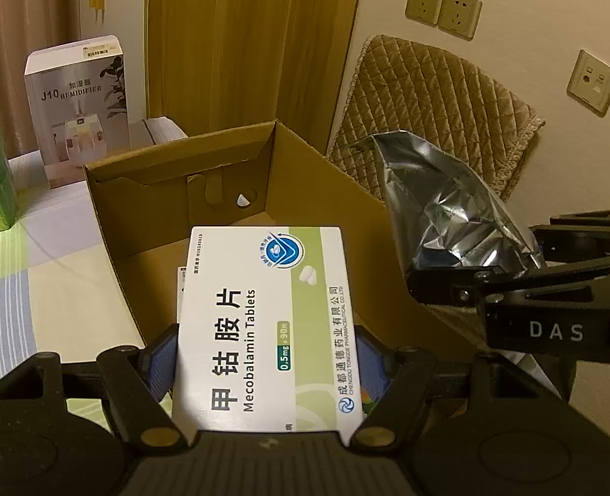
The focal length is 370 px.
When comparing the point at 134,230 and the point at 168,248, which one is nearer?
the point at 134,230

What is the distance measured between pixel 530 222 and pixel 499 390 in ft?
2.252

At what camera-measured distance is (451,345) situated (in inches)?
11.16

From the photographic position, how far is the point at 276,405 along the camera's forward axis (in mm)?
121

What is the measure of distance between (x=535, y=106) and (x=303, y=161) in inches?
19.29

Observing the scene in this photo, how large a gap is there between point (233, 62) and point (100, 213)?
473 mm

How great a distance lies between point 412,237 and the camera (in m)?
0.172

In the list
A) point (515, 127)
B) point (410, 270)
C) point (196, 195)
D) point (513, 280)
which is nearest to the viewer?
point (513, 280)

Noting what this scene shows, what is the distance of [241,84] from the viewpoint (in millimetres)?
697

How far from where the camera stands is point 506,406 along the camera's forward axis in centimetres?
6.5

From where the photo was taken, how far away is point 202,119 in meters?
0.691

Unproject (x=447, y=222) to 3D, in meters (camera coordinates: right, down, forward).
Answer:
(0.066, -0.012, 0.163)

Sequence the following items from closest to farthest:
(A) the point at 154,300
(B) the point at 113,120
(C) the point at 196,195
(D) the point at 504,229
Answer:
(D) the point at 504,229 < (A) the point at 154,300 < (C) the point at 196,195 < (B) the point at 113,120

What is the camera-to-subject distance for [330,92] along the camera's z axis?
881mm

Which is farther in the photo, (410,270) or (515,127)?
(515,127)

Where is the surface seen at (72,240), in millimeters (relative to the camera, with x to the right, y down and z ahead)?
(-276, -8, 377)

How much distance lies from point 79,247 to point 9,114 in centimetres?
111.5

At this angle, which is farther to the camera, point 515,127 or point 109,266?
point 515,127

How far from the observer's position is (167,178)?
34.2 centimetres

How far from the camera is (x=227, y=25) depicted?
583mm

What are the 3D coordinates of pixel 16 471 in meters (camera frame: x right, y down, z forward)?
(-0.046, 0.038, 0.038)

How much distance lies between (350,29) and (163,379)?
892mm

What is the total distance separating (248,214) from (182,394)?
1.139 ft
